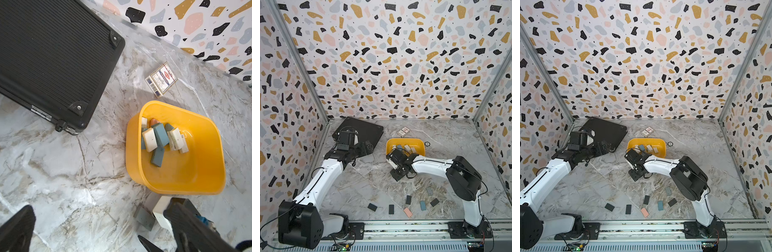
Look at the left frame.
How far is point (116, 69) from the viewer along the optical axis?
0.342 metres

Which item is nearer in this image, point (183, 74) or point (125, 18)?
point (125, 18)

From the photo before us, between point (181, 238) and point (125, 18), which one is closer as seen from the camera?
point (181, 238)

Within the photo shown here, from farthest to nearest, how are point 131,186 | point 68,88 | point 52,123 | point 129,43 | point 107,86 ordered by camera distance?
point 129,43
point 107,86
point 131,186
point 52,123
point 68,88

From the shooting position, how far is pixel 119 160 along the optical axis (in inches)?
11.62

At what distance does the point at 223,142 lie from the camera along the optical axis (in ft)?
1.685

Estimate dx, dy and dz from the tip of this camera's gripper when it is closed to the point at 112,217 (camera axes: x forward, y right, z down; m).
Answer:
(0.169, -0.011, 0.108)

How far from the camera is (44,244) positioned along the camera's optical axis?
19.3cm

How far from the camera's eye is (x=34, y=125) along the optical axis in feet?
0.721

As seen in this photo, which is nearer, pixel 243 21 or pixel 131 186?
pixel 131 186

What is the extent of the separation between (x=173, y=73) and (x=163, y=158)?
0.722ft

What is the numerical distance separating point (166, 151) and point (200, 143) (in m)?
0.110

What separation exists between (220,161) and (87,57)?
0.364 metres

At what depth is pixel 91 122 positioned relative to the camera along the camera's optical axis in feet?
0.912

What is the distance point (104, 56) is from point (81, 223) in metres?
0.277

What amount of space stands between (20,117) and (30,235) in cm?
19.4

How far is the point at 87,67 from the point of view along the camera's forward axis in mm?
232

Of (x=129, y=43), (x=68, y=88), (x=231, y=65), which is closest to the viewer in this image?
(x=68, y=88)

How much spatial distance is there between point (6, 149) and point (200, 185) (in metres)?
0.406

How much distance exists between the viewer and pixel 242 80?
72.8 cm

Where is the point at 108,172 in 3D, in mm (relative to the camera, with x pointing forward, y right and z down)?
(275, -37, 86)

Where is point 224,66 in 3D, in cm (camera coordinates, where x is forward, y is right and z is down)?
(64.1, 37.8, -21.9)

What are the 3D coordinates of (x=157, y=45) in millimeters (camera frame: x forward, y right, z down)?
(447, 88, -222)

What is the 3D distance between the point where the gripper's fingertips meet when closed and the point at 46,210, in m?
0.174

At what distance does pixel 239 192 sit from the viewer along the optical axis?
501 mm

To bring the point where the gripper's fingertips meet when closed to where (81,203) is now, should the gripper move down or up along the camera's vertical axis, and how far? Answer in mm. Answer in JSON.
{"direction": "down", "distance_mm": 75}

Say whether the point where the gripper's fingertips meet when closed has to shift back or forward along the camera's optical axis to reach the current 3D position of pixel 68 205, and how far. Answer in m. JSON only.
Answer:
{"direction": "forward", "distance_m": 0.131}
